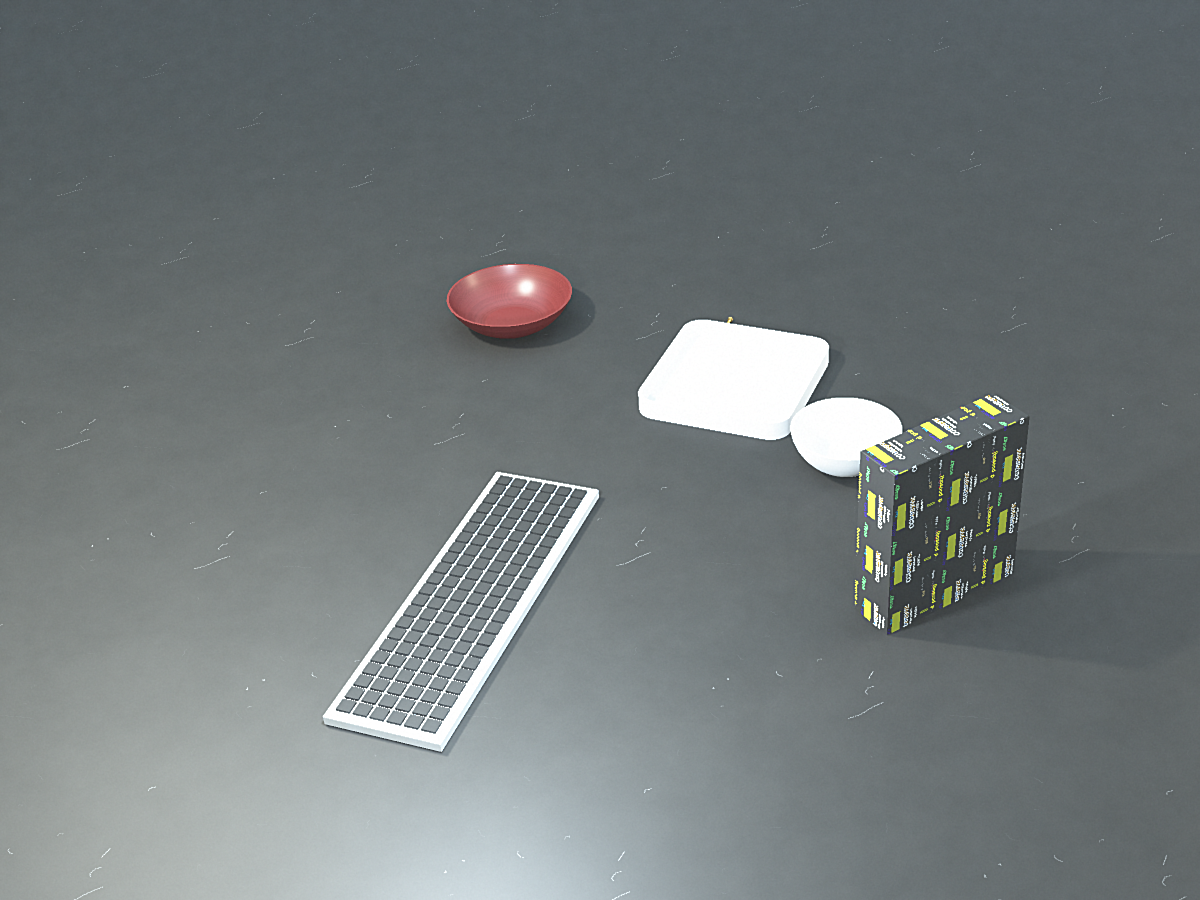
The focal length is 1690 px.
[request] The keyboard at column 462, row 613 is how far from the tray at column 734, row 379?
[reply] 1.8 feet
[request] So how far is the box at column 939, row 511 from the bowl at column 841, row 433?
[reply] 1.1 feet
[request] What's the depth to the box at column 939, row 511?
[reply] 5.6 feet
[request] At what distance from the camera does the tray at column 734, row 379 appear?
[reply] 7.1 feet
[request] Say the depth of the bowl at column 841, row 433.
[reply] 6.7 feet
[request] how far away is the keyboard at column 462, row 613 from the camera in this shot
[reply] 5.9 feet
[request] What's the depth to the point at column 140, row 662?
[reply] 5.9 feet
